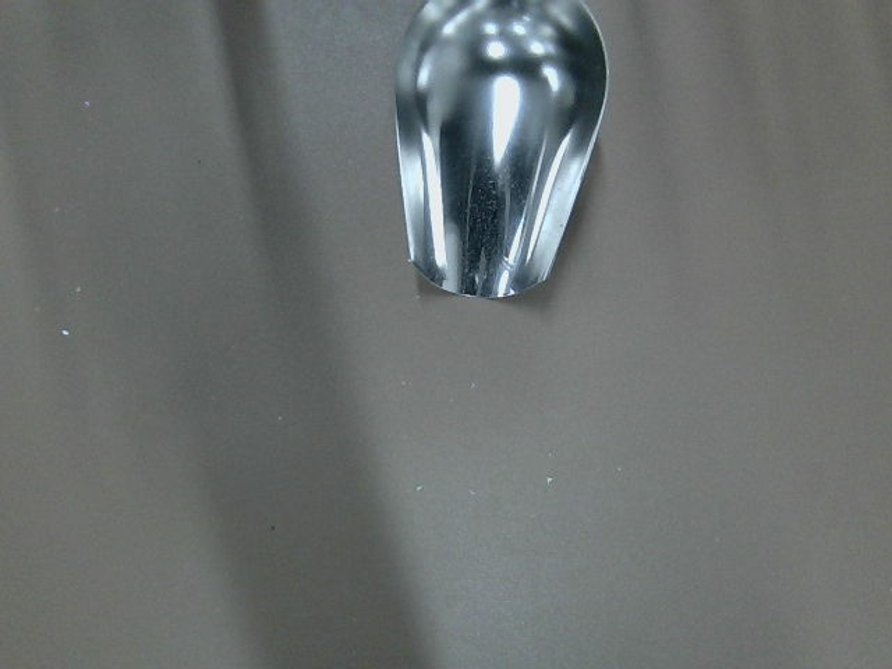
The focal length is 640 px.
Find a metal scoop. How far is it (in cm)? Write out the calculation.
Pixel: (499, 77)
Endpoints: (399, 149), (591, 149)
Span in the image = 591 - 399 = 192 px
Actual span ≈ 9.2 cm
Distance = focal length * actual span / span in the image = 640 * 9.2 / 192 = 30.7 cm
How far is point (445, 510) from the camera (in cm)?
33.7
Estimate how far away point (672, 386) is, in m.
0.334
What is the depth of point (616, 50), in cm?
33.0
